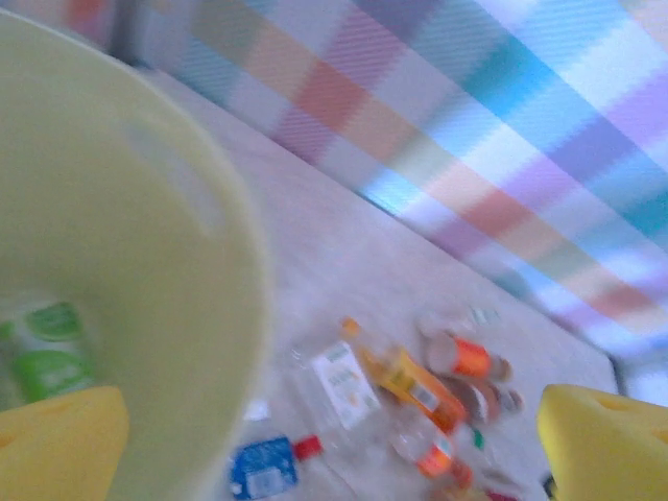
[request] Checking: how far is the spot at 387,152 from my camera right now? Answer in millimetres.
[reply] Roughly 668 millimetres.
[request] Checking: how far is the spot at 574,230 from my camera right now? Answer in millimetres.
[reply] Roughly 702 millimetres.
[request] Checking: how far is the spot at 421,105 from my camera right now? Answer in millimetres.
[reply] Roughly 594 millimetres.
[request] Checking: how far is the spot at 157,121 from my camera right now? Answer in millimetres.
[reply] Roughly 218 millimetres.
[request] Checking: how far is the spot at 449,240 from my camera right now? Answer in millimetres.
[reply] Roughly 785 millimetres.
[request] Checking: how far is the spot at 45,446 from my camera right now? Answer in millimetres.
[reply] Roughly 68 millimetres.
